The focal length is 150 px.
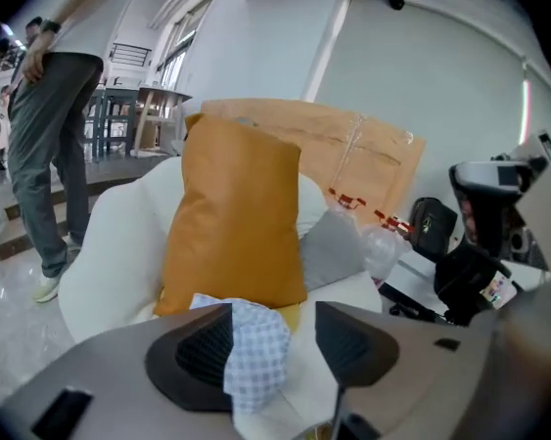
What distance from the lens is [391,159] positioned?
711mm

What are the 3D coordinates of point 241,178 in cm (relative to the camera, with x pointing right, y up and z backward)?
(-7.3, 8.9, -30.6)

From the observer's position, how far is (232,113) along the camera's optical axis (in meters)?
1.17

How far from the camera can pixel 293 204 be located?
0.39m

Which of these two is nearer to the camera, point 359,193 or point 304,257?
point 304,257

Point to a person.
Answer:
(51,124)

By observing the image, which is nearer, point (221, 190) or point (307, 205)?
point (221, 190)

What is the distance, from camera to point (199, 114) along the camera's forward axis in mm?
321

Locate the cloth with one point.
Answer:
(252, 354)

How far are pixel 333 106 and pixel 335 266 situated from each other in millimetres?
1171

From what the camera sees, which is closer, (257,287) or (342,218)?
(257,287)

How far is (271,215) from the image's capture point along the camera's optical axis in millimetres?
329

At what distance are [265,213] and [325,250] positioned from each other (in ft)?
0.96

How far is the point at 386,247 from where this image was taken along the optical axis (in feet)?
1.98

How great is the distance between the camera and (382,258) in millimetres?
611

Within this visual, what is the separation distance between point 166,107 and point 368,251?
3261mm

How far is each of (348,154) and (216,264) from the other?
0.94 m

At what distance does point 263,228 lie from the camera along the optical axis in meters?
0.31

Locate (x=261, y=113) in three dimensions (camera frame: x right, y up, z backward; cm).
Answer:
(-10.6, 85.3, -104.6)
